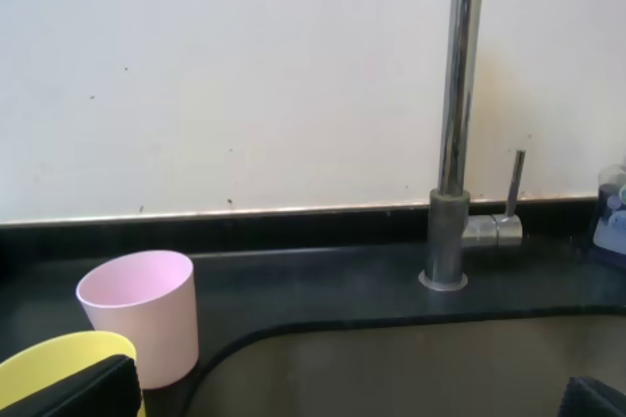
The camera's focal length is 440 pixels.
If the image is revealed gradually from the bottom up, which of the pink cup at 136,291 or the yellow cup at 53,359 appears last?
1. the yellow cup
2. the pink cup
2
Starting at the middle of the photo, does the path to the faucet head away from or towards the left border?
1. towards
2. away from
2
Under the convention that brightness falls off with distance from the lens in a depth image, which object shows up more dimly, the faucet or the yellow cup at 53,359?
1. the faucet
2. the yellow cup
1
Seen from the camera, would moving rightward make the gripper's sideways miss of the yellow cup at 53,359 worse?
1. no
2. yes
2
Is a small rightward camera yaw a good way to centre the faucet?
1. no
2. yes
2
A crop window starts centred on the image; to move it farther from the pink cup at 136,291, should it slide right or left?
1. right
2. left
1
